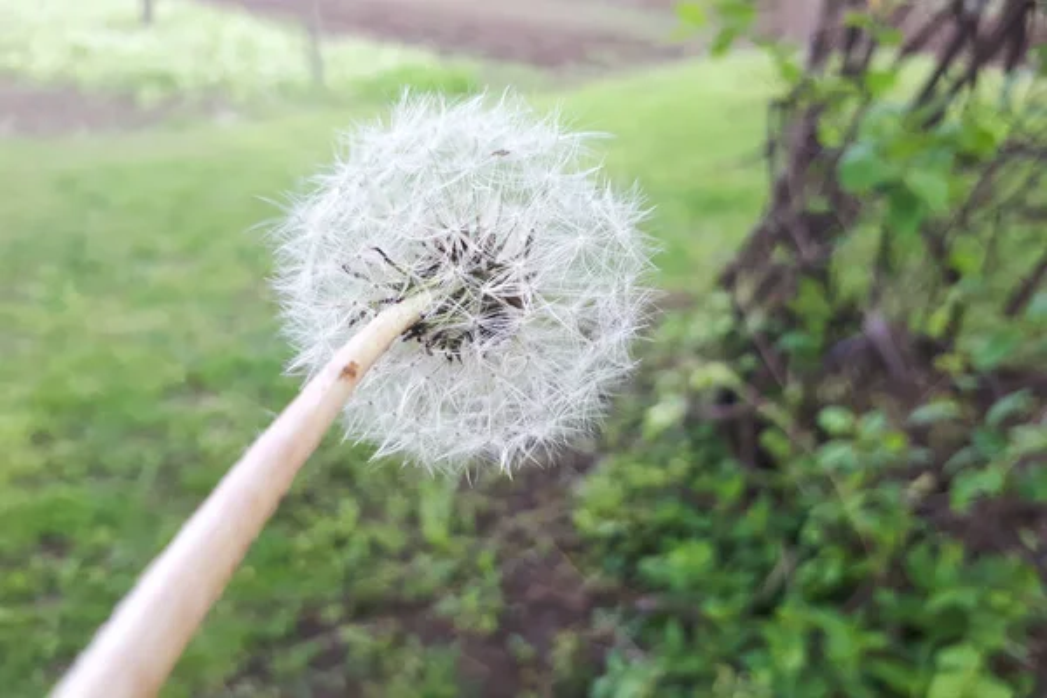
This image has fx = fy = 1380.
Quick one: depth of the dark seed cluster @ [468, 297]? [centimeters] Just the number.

15.4

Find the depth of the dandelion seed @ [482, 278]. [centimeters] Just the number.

15.6

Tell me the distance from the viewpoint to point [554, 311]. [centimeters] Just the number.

16.3

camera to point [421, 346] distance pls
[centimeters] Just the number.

15.7

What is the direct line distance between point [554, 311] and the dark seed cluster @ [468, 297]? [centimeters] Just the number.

1.3

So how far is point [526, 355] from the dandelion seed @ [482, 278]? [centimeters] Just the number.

1.2

